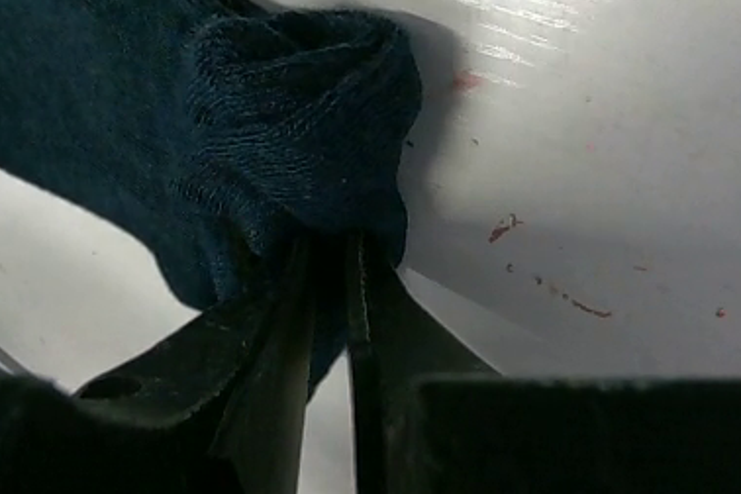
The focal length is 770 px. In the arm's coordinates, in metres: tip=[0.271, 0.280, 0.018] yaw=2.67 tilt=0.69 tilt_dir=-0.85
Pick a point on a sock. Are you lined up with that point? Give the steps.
Sock: pixel (228, 128)
Going straight down, the gripper lands at: (358, 221)
Error right in the picture ≈ -0.008 m
Error up in the picture ≈ 0.032 m
Picture right, in the arm's axes = (cos(yaw), sin(yaw)) = (cos(2.67), sin(2.67)) = (-0.891, 0.454)
Picture up, in the arm's axes = (-sin(yaw), cos(yaw)) = (-0.454, -0.891)
Move = error right · picture right + error up · picture up = -0.008 · (-0.891, 0.454) + 0.032 · (-0.454, -0.891) = (-0.007, -0.032) m
Target = tip + move = (0.271, 0.280) + (-0.007, -0.032) = (0.264, 0.248) m
Length of the move = √((-0.007)² + (-0.032)²) = 0.033 m
Lined up (within 0.02 m)? 0.033 ≥ 0.02, so no
